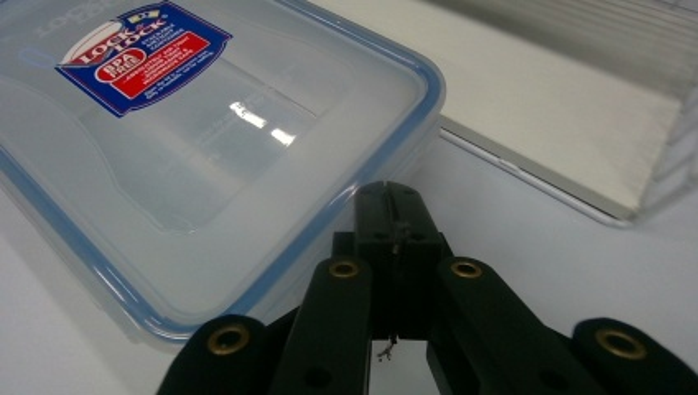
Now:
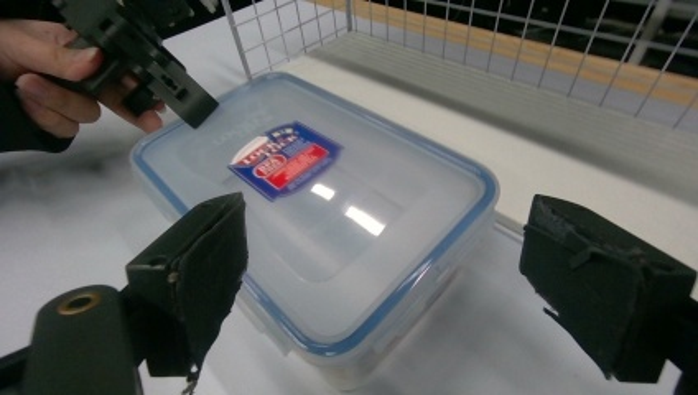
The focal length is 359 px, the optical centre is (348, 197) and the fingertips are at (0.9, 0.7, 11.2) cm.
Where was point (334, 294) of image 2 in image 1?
[213, 245]
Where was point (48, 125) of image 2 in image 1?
out of view
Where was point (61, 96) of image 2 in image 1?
out of view
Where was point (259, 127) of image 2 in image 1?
[109, 9]
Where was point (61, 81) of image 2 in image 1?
out of view
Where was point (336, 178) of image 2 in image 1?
[220, 78]
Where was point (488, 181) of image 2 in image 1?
[430, 78]
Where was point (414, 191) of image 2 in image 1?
[332, 92]
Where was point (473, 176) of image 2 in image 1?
[410, 71]
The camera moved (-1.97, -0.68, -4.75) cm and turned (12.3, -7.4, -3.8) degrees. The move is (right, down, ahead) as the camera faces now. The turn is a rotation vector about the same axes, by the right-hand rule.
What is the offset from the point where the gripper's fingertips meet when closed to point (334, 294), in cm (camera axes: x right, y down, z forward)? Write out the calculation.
In image 1: (213, 245)
Lens distortion: small
With the camera's turn undone = (213, 245) rotated by (-12.3, 7.4, 3.8) degrees = (253, 316)
Disparity in x = 253 - 334 = -81 px
Pixels from centre = 253 - 348 = -95 px
Depth = (focal length * move right - pixels from centre * move ahead) / disparity = (359 * (-1.97) - (-95) * (-4.75)) / (-81) = (-707.23 - 451.25) / (-81) = -1158.48 / (-81) = 14.3 cm
Right of the camera = (x - centre x) * depth / focal length = (334 - 348) * 14.3 / 359 = -0.6 cm
Down from the camera = (y - centre y) * depth / focal length = (294 - 197) * 14.3 / 359 = 3.9 cm
Offset = (right, down, depth) - fingertips = (-0.6, 3.9, 14.3) - (0.9, 0.7, 11.2) = (-1.5, 3.2, 3.1) cm
Between the fingers? no
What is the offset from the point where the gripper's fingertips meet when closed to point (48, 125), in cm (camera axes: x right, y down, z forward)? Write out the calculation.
In image 1: out of view, so can't triangulate
Depth: about 25.3 cm
Right of the camera: about -21.4 cm
Down from the camera: about -5.1 cm
Offset = (right, down, depth) - fingertips = (-21.4, -5.1, 25.3) - (0.9, 0.7, 11.2) = (-22.3, -5.8, 14.1) cm
Between the fingers? no
